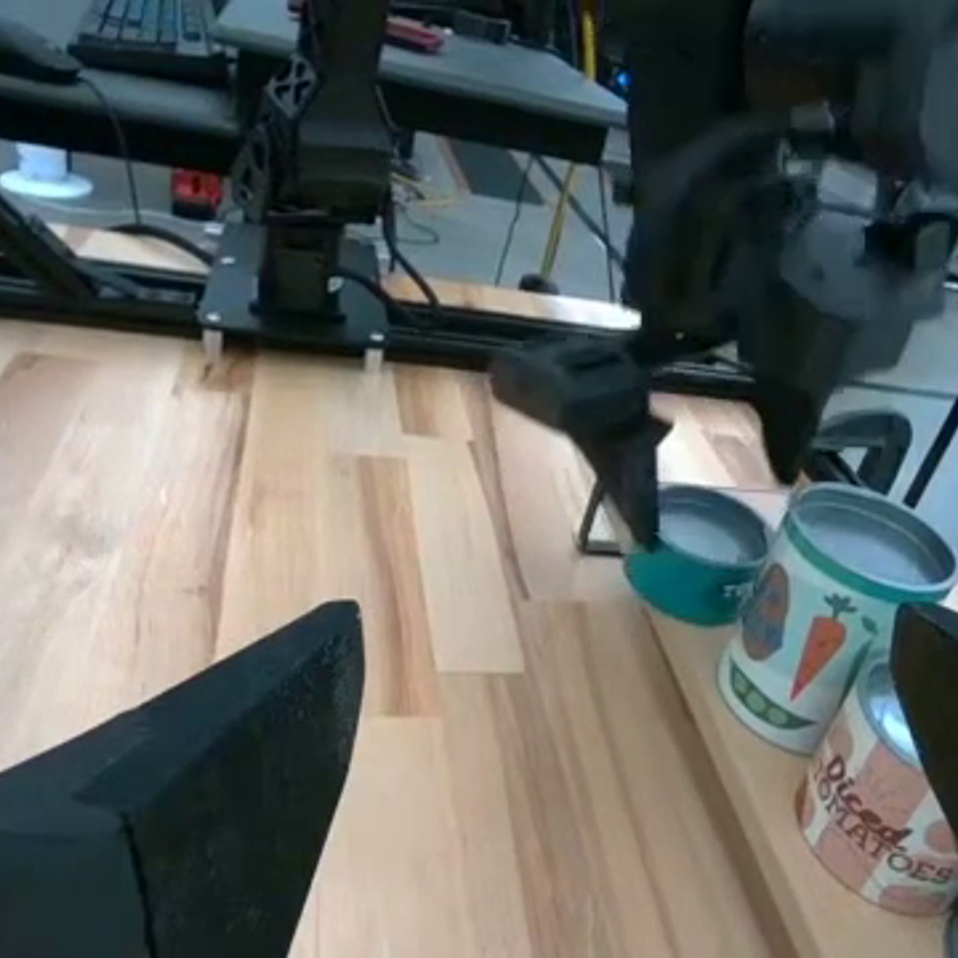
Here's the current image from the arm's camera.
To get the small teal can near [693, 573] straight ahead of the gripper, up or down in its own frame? Down
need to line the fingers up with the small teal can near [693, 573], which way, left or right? Right
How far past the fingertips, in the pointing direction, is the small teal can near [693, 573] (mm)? 251mm
